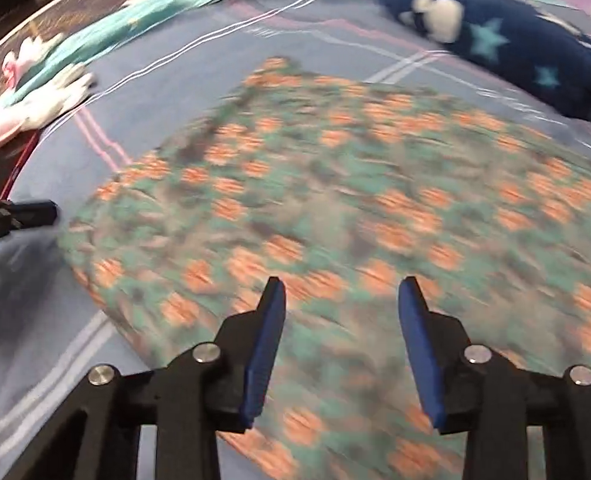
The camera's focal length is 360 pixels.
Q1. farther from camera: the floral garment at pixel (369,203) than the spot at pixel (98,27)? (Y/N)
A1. N.

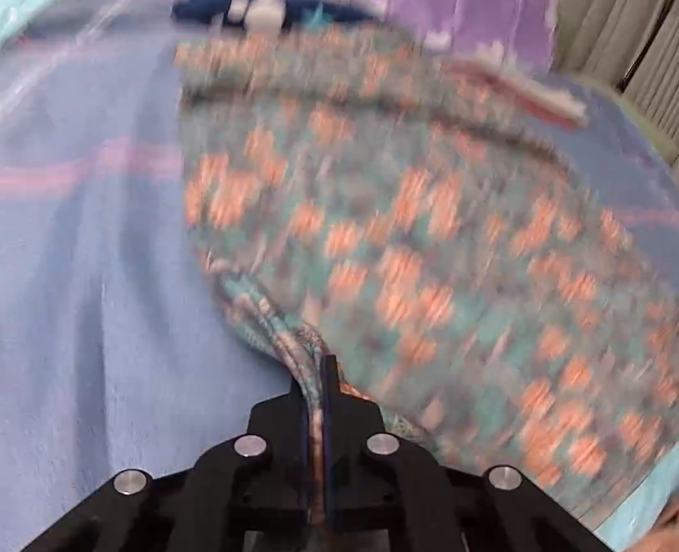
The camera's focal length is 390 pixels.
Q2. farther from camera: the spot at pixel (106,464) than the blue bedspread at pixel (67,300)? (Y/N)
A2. N.

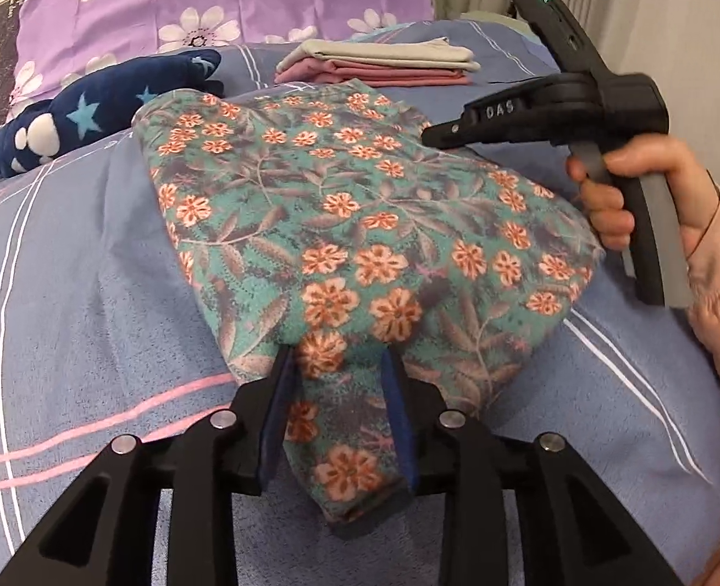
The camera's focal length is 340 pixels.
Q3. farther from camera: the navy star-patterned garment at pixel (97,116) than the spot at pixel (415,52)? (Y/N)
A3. N.

